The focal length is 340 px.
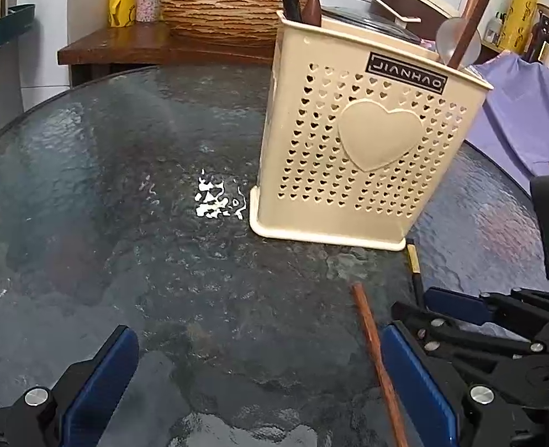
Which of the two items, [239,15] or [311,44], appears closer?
[311,44]

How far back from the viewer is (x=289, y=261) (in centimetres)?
24.7

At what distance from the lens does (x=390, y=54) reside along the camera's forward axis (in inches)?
6.48

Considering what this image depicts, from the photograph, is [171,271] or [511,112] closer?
[171,271]

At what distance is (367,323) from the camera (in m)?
0.212

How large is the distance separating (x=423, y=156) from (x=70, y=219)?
26.7 cm

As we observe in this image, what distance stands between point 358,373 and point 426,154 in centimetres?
14.9

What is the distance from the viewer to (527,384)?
0.282 ft

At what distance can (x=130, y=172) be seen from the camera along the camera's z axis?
11.50 inches

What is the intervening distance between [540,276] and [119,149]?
48.7 cm

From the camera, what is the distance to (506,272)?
0.947 ft

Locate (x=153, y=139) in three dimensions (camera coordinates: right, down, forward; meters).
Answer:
(-0.129, -0.092, 0.342)

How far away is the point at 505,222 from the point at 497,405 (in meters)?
0.390

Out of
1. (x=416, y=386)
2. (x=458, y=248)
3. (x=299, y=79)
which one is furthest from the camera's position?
(x=458, y=248)

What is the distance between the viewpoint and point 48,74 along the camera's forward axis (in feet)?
2.233

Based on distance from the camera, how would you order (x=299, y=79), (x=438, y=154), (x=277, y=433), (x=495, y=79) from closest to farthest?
(x=277, y=433)
(x=299, y=79)
(x=438, y=154)
(x=495, y=79)

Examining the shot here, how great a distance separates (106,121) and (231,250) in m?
0.249

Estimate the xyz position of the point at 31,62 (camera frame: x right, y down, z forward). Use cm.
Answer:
(-62.9, -43.0, 64.5)

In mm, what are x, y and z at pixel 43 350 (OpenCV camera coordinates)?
(-134, 73, 154)

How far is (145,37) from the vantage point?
710 millimetres

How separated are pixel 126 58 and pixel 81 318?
661mm

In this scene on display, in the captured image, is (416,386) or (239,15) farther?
(239,15)

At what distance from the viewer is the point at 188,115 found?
0.401 m
